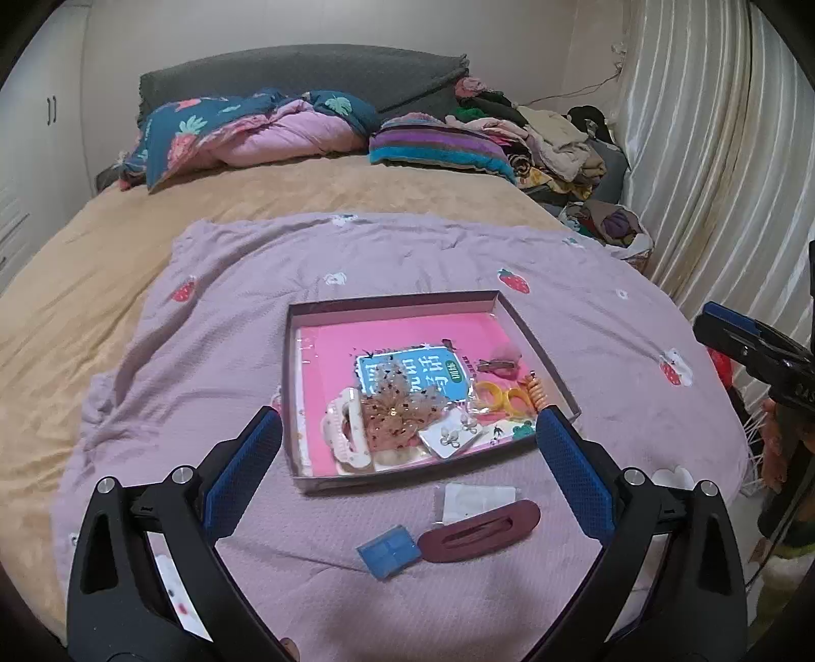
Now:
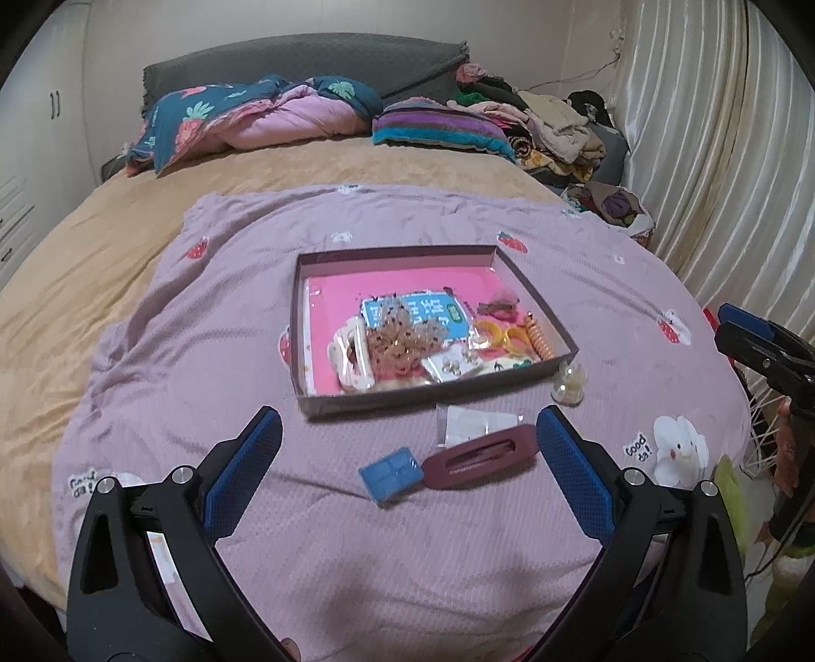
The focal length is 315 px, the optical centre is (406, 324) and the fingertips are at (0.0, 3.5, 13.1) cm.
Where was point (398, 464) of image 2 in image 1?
[395, 544]
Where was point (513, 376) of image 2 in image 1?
[513, 446]
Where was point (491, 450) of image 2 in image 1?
[489, 526]
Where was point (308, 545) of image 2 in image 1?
[309, 614]
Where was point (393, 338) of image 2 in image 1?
[390, 407]
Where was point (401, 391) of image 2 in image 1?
[397, 470]
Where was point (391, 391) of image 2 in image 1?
[388, 471]
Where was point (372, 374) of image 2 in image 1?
[368, 451]
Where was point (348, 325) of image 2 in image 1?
[343, 396]
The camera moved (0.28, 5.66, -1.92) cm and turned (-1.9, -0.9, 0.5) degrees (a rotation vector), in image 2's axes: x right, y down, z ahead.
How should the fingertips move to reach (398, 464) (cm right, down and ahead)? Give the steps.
Match in image 1: (395, 544)
Lens distortion: too large to triangulate
Depth ~ 22.6 cm
Right of the camera ~ -0.6 cm
Down from the camera ~ 10.8 cm
From the fingertips = (right, down, depth) - fingertips = (-0.6, 10.8, 22.6) - (0.0, 3.5, 13.1) = (-0.6, 7.3, 9.5) cm
Is that point where the fingertips would close? no
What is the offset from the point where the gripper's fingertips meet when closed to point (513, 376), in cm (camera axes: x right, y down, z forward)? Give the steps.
Match in image 1: (513, 446)
Lens distortion: too large to triangulate
Depth ~ 30.2 cm
Right of the camera ~ 10.8 cm
Down from the camera ~ 5.2 cm
From the fingertips = (right, down, depth) - fingertips = (10.8, 5.2, 30.2) - (0.0, 3.5, 13.1) = (10.8, 1.7, 17.1) cm
Is that point where the fingertips would close? no
